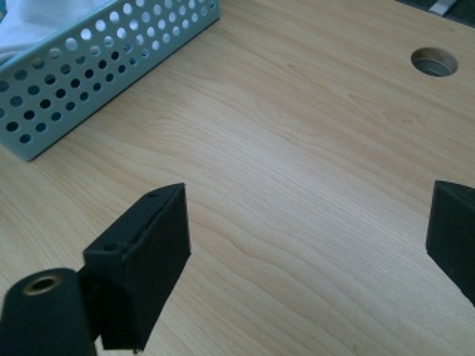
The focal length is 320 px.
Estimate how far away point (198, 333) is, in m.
0.21
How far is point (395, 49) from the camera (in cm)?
36.2
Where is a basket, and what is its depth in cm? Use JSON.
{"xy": [37, 95], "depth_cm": 25.9}
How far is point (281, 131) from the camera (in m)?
0.30
